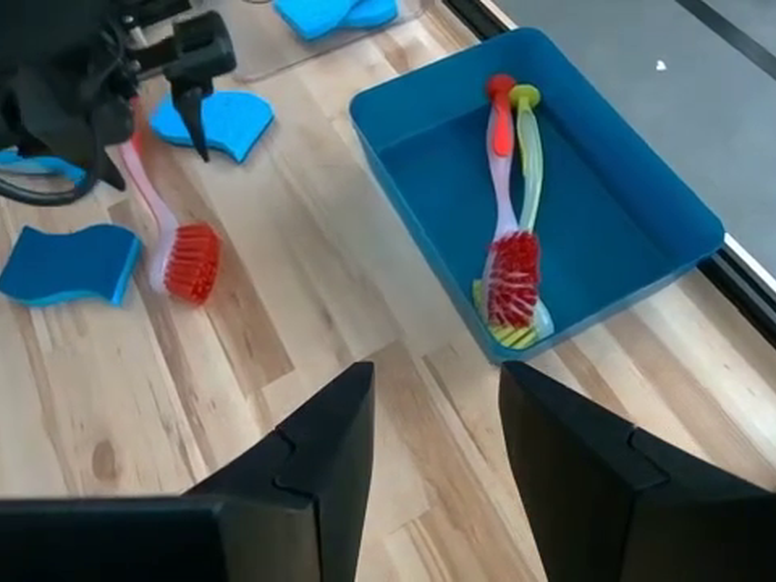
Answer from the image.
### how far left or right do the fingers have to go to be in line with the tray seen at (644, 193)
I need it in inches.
I'd say 7.3 inches to the right.

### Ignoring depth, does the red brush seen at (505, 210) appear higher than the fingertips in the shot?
Yes.

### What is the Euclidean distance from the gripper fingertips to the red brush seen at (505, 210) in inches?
The gap is 12.2 inches.

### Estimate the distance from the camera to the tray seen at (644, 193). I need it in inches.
Approximately 16.3 inches.

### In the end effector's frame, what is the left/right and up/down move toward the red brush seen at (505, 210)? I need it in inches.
You'd move 2.8 inches to the right and 1.1 inches down.

